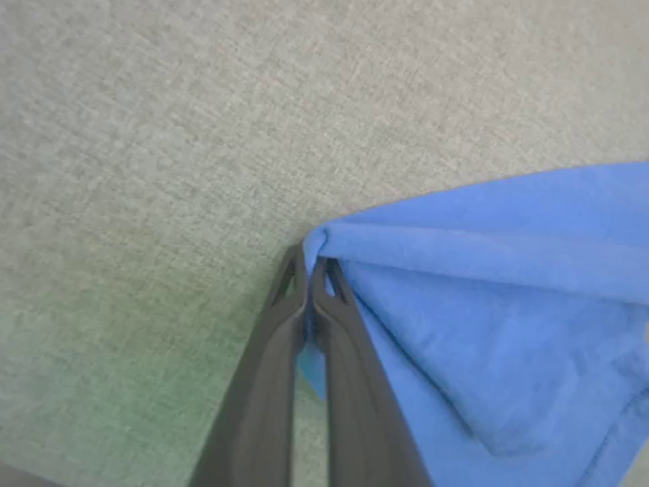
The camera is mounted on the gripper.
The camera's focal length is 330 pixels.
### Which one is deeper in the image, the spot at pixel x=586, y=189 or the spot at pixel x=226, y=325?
spot at pixel x=586, y=189

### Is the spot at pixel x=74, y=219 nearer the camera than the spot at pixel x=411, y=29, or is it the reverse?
spot at pixel x=74, y=219

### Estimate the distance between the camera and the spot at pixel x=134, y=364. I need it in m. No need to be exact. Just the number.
0.09

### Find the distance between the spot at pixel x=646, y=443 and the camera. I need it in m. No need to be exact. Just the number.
0.16

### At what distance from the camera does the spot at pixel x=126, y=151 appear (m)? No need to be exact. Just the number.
0.09

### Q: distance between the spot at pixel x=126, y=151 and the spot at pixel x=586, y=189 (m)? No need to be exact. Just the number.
0.17

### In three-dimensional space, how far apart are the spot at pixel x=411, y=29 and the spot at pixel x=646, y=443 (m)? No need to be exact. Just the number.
0.21

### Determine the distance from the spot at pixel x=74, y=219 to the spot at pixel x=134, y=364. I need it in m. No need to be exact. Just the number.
0.04

